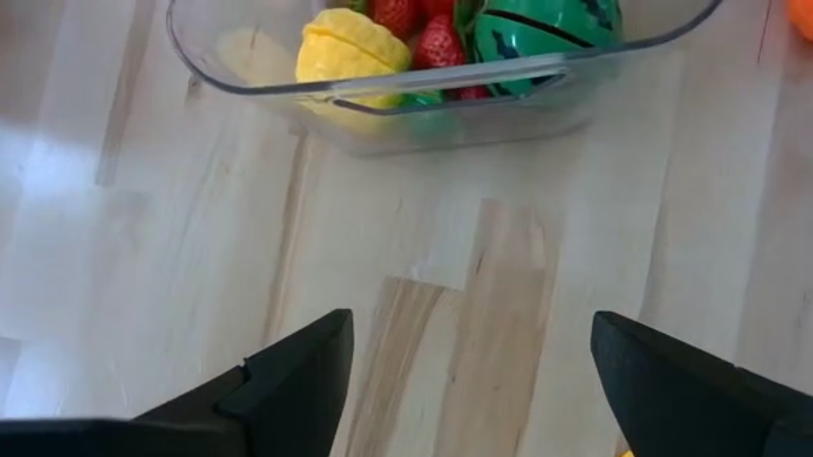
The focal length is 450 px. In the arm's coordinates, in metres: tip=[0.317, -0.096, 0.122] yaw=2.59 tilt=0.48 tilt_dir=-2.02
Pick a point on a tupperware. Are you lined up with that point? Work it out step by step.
Tupperware: at (227, 32)
Spot straight below the gripper: (467, 318)
Error right in the image ≈ -0.135 m
Error up in the image ≈ 0.160 m
Image right, in the arm's axes = (cos(yaw), sin(yaw)) = (cos(2.59), sin(2.59)) = (-0.852, 0.524)
Image up, in the arm's axes = (-sin(yaw), cos(yaw)) = (-0.524, -0.852)
Move = error right × image right + error up × image up = -0.135 × (-0.852, 0.524) + 0.160 × (-0.524, -0.852) = (0.031, -0.207) m
Target = tip + move = (0.317, -0.096) + (0.031, -0.207) = (0.348, -0.303) m
Length of the move = √(0.031² + (-0.207)²) = 0.209 m
Lined up (within 0.02 m)? 0.209 ≥ 0.02, so no
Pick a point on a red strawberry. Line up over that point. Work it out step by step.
Red strawberry: at (440, 48)
Spot straight below the gripper: (467, 318)
Error right in the image ≈ -0.012 m
Error up in the image ≈ 0.122 m
Image right, in the arm's axes = (cos(yaw), sin(yaw)) = (cos(2.59), sin(2.59)) = (-0.852, 0.524)
Image up, in the arm's axes = (-sin(yaw), cos(yaw)) = (-0.524, -0.852)
Move = error right × image right + error up × image up = -0.012 × (-0.852, 0.524) + 0.122 × (-0.524, -0.852) = (-0.054, -0.110) m
Target = tip + move = (0.317, -0.096) + (-0.054, -0.110) = (0.263, -0.206) m
Length of the move = √((-0.054)² + (-0.110)²) = 0.123 m
Already lined up (within 0.02 m)? 0.123 ≥ 0.02, so no
